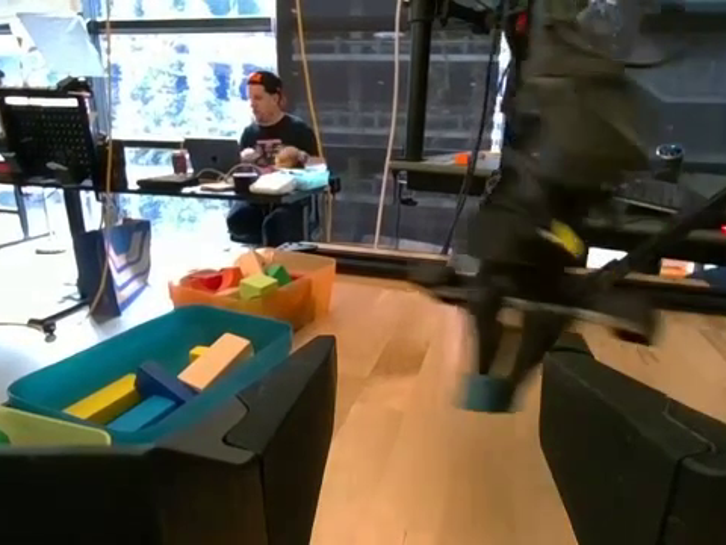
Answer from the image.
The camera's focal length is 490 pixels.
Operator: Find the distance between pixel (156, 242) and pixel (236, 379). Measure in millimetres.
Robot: About 3433 mm, straight-line.
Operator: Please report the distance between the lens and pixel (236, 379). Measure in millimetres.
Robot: 365 mm or so.
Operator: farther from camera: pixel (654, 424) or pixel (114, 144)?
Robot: My answer is pixel (114, 144).
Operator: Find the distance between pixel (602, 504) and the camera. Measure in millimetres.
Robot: The depth is 75 mm.
